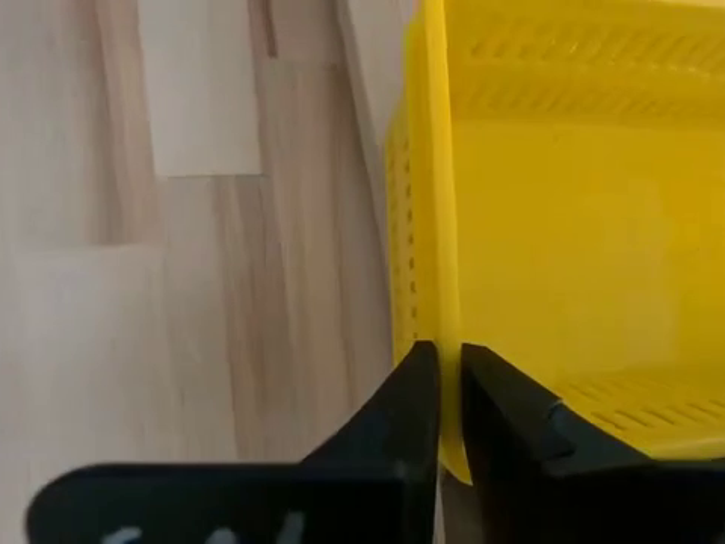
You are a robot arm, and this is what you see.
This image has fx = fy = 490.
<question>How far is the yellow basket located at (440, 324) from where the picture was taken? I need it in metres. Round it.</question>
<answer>~0.10 metres</answer>
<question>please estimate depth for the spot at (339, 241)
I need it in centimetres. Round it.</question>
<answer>~23 centimetres</answer>
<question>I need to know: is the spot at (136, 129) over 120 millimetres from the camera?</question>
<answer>yes</answer>
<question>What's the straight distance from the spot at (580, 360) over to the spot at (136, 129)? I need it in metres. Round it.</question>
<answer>~0.21 metres</answer>
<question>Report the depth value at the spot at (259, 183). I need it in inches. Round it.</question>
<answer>~9 inches</answer>
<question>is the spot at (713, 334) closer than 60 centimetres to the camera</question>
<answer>yes</answer>
